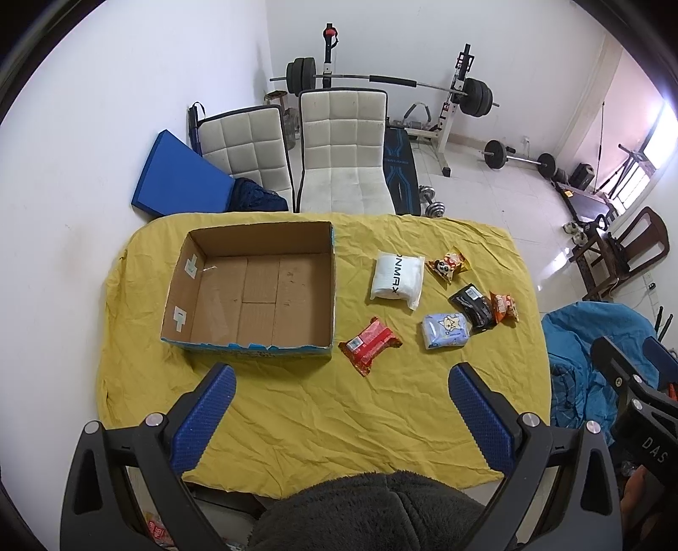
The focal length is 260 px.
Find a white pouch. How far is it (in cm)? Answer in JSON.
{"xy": [398, 276], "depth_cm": 53.8}
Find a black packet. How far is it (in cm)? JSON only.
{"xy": [476, 307], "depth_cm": 53.7}
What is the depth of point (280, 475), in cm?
39.1
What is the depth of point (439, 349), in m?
0.51
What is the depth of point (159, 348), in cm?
47.0
